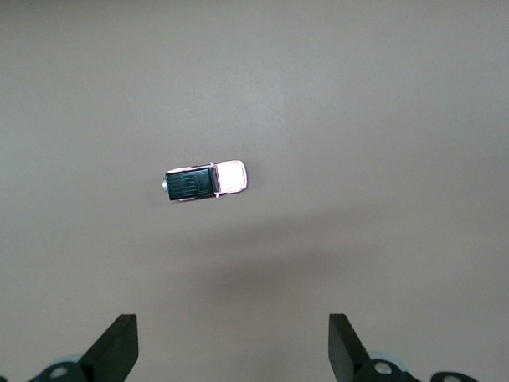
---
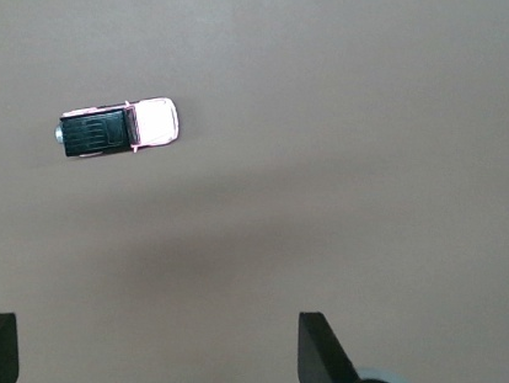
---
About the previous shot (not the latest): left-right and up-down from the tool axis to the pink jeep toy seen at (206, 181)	0.06 meters left, 0.06 meters up
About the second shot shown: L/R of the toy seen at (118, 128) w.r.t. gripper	left
